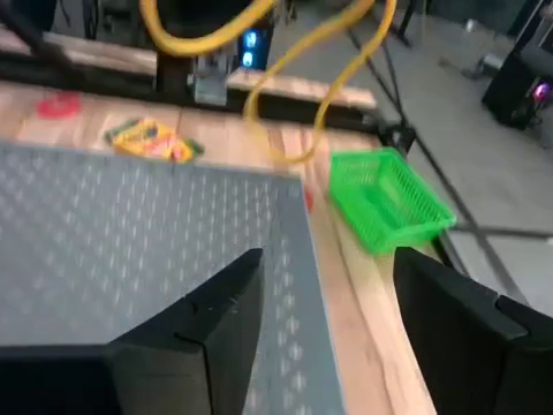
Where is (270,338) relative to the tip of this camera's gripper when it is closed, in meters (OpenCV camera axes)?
(-0.021, 0.056, 0.103)

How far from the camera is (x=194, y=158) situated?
1.736 ft

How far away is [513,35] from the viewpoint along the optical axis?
4.55 metres

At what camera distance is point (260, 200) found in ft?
0.95

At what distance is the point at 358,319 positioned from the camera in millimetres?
393

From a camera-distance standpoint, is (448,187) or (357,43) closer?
(448,187)

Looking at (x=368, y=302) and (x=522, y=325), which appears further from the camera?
(x=368, y=302)

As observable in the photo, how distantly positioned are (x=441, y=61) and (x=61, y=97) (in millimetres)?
4331

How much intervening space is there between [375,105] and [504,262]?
1.48 metres

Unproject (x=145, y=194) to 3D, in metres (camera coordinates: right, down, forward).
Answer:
(-0.092, -0.009, 0.272)

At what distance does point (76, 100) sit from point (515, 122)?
11.389 ft

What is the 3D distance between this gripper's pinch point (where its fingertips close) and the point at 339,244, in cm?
36.4

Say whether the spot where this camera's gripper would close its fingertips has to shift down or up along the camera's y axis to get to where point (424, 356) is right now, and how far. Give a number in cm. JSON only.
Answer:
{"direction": "down", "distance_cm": 1.8}

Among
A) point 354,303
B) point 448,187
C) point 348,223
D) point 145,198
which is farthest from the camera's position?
point 448,187

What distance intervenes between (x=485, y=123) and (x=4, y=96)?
3.31 meters

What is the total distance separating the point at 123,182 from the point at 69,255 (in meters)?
0.07

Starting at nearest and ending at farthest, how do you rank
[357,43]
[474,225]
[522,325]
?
[522,325], [474,225], [357,43]

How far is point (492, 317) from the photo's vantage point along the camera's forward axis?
64 mm

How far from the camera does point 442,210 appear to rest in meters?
0.47

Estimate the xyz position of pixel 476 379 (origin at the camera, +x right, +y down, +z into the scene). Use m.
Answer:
(0.037, 0.032, 0.066)

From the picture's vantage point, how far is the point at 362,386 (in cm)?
34.1

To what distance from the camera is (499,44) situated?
4.65 meters

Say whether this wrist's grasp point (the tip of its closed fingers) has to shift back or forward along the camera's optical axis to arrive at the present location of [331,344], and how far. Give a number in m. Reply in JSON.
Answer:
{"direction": "forward", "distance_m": 0.107}

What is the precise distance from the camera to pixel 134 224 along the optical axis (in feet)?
0.83

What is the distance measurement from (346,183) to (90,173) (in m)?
0.30

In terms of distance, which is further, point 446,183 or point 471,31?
point 471,31

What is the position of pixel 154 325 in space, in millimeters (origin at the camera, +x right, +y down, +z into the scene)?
(-20, 20, 65)
